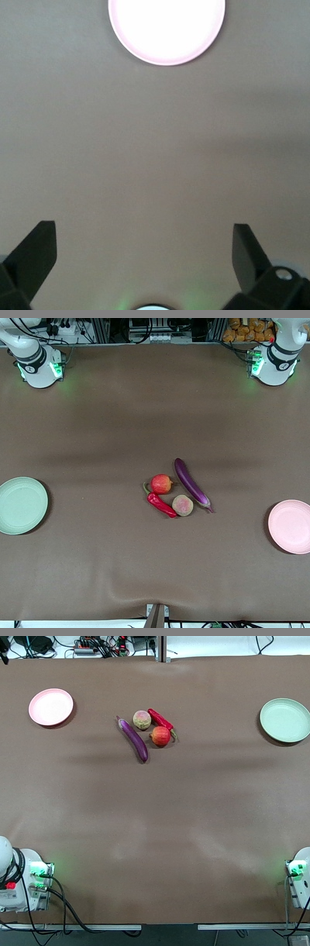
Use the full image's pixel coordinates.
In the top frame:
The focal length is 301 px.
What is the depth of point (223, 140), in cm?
58.3
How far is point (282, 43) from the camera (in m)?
0.538
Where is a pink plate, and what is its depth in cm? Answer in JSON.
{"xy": [166, 2], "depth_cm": 52.5}
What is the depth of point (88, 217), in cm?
63.7
